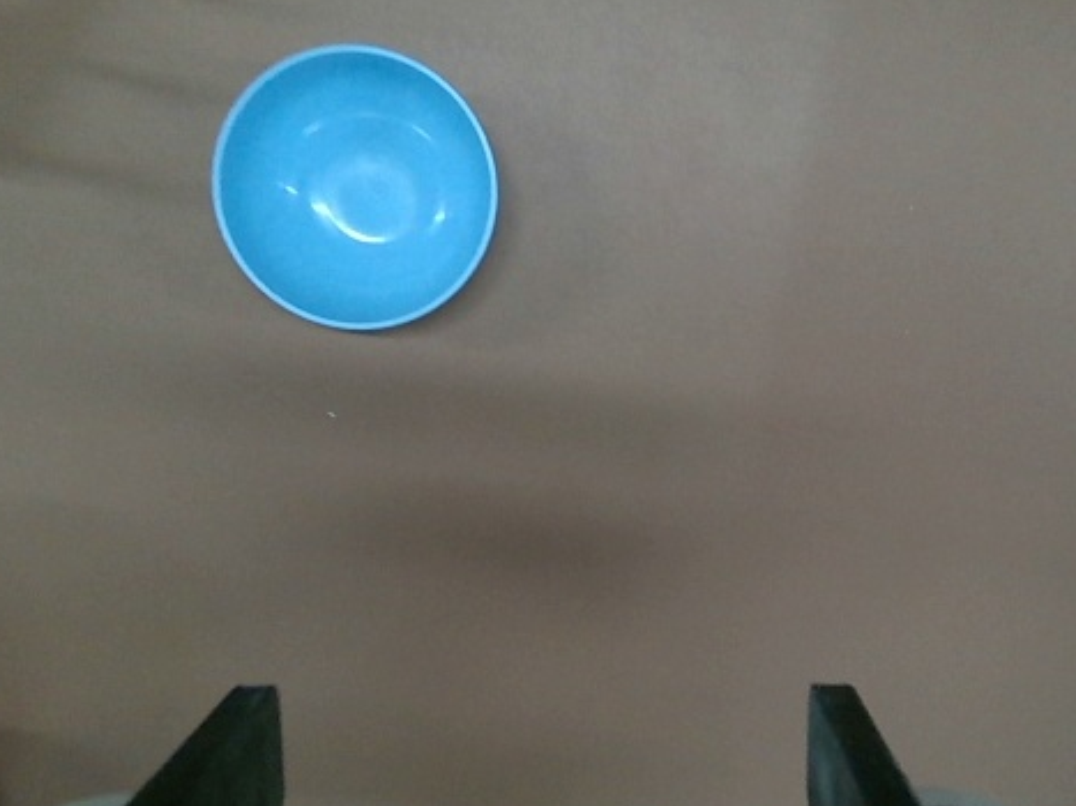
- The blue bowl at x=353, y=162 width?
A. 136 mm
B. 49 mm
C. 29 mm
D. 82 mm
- A
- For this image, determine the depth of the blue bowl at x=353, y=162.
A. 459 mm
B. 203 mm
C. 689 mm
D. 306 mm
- A
